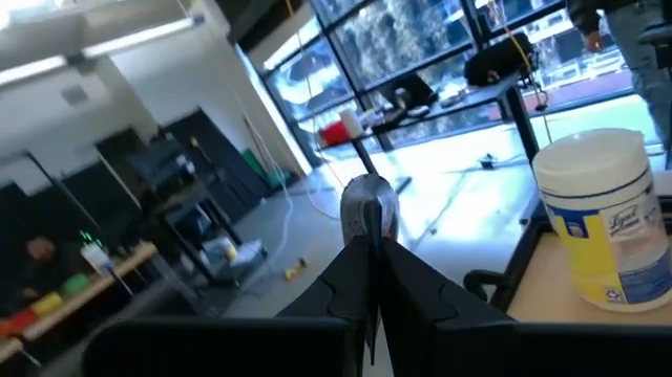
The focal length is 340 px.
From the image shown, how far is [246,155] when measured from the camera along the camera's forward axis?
16.182 feet

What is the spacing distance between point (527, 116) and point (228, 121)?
378.8cm

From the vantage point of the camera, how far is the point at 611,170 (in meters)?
0.357

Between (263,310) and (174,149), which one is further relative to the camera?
(174,149)

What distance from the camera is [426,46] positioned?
3.217 meters

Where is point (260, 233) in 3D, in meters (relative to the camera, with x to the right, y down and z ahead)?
(-0.929, 0.490, 4.040)

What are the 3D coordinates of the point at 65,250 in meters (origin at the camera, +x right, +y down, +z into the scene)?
(-2.439, 0.527, 2.997)

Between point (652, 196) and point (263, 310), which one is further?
point (263, 310)

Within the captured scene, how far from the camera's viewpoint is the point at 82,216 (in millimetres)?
3175

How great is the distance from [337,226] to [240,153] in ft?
7.964

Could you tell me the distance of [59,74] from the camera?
3.392 metres

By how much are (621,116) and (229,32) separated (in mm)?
4370

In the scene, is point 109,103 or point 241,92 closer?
point 109,103

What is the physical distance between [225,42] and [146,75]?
1216mm

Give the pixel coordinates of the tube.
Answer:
(367, 204)

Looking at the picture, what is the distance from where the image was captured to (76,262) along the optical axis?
2.911 m

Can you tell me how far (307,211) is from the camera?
3888 millimetres

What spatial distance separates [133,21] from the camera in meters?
3.800
